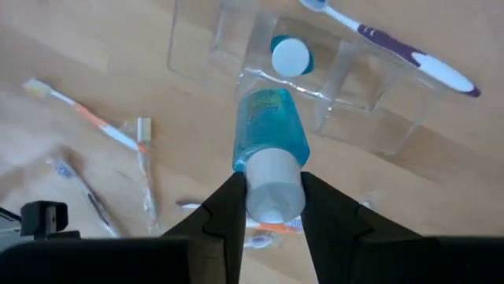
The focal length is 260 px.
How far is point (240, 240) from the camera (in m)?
0.083
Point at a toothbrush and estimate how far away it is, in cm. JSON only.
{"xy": [424, 61], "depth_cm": 21.7}
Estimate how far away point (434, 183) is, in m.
0.263
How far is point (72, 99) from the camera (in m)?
0.330
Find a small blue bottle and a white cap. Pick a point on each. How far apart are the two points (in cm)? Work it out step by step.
Small blue bottle: at (272, 149), depth ≈ 10.4 cm
White cap: at (291, 54), depth ≈ 16.1 cm
Offset in the image plane ≈ 6.1 cm
Depth offset = 16.1 - 10.4 = 5.7 cm
Total distance = √(offset in the image plane² + depth offset²) = √(6.1² + 5.7²) = 8.3 cm
